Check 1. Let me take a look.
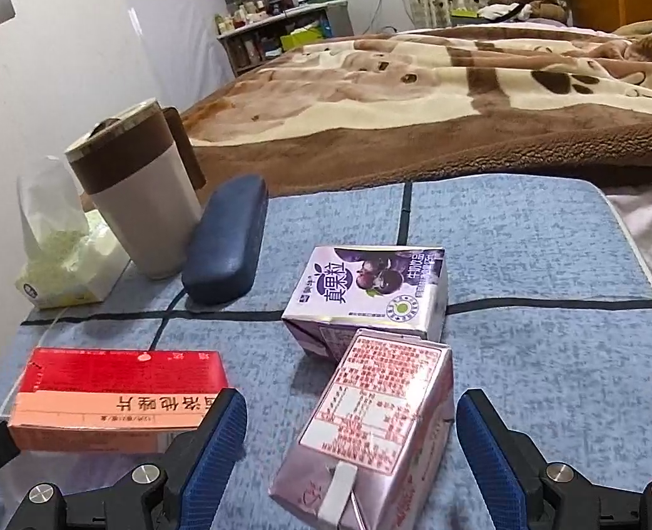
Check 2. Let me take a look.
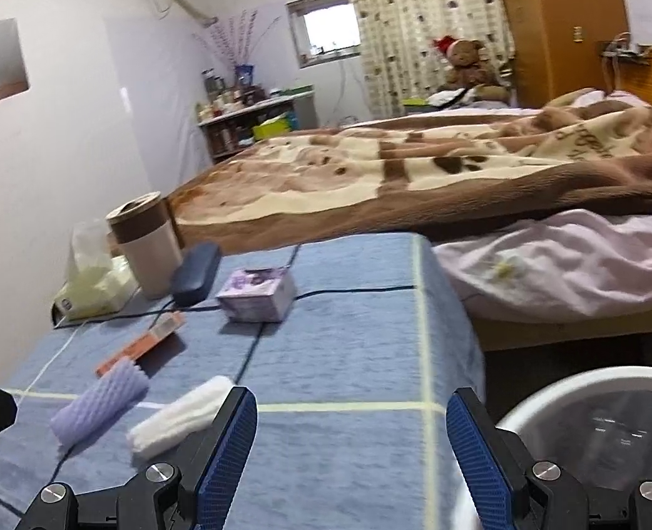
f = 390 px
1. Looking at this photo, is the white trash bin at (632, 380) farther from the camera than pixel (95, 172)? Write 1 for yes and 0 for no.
0
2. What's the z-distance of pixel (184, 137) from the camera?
227.6 centimeters
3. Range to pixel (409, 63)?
231.5 centimeters
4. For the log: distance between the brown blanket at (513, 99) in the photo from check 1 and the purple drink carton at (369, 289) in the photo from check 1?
57.3 centimeters
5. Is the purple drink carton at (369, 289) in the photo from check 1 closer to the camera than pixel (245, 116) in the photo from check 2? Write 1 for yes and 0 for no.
1
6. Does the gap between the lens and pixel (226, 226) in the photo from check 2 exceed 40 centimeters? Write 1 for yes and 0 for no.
1
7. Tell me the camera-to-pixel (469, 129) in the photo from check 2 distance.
122.0 centimeters
